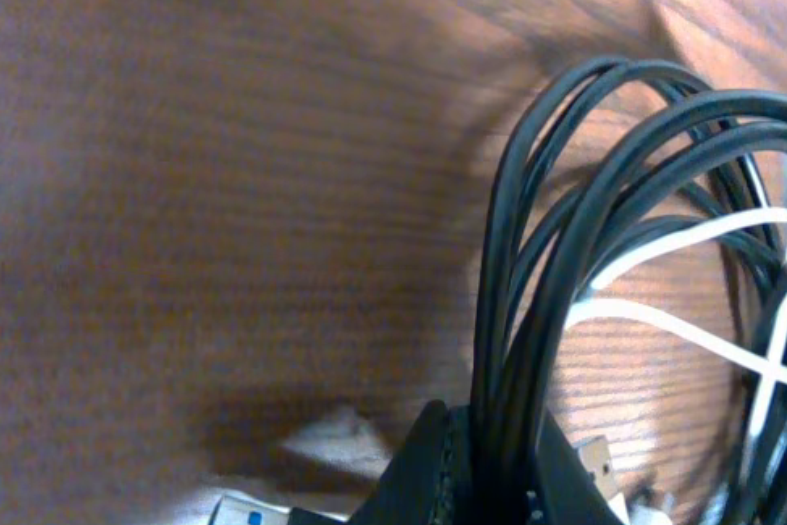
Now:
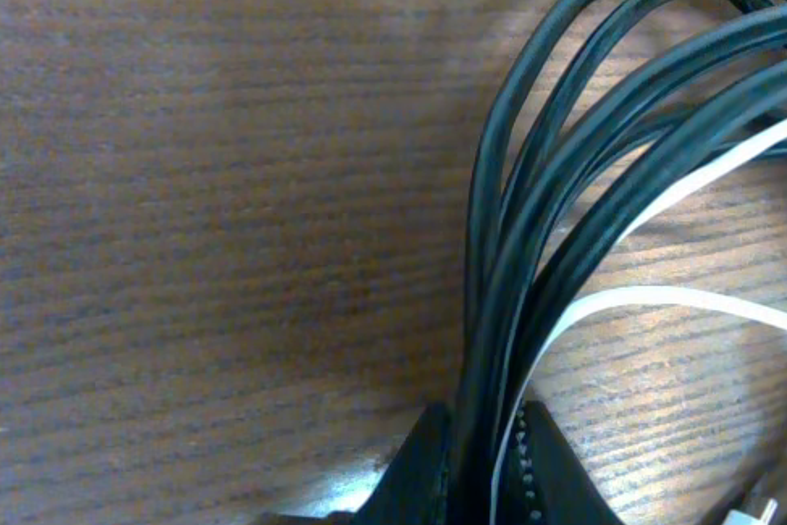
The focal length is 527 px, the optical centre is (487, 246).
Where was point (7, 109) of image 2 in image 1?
[83, 209]
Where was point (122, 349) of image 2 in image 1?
[132, 456]
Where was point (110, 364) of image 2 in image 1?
[116, 471]
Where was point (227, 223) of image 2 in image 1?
[262, 342]
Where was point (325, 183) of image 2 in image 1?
[357, 314]
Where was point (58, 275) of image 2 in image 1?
[88, 377]
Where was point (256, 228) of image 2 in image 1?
[287, 349]
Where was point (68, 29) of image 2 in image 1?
[162, 144]
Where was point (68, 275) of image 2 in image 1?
[98, 378]
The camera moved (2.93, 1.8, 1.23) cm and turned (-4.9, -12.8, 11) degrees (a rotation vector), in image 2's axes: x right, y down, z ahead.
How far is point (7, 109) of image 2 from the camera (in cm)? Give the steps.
Match in image 1: (83, 209)
Lens distortion: small
Corrected for the turn = (83, 209) rotated by (4.9, 12.8, -11) degrees = (240, 229)
Disparity in x = 240 − 7 = 233 px
Pixels from centre = 240 − 487 = -247 px
Depth = (focal length × move right − pixels from centre × move ahead) ÷ disparity = (527 × 2.93 − (-247) × 1.23) ÷ 233 = (1544.11 − (-303.81)) ÷ 233 = 1847.92 ÷ 233 = 7.9 cm
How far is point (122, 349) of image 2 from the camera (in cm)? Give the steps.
Match in image 1: (132, 456)
Lens distortion: small
Corrected for the turn = (132, 456) rotated by (4.9, 12.8, -11) degrees = (325, 432)
Disparity in x = 325 − 122 = 203 px
Pixels from centre = 325 − 487 = -162 px
Depth = (focal length × move right − pixels from centre × move ahead) ÷ disparity = (527 × 2.93 − (-162) × 1.23) ÷ 203 = (1544.11 − (-199.26)) ÷ 203 = 1743.37 ÷ 203 = 8.6 cm
